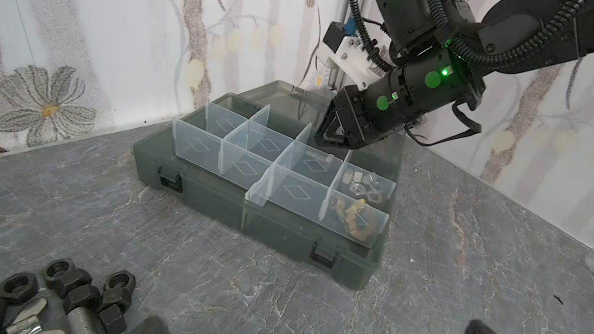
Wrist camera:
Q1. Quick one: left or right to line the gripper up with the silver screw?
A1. left

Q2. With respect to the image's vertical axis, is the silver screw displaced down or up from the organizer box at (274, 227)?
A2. down

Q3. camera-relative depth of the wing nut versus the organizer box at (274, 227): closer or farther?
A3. closer

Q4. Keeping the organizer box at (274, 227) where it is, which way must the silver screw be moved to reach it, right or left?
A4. right

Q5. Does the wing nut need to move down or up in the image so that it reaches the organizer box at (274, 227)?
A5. up

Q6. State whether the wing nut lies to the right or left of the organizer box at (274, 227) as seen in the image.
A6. left

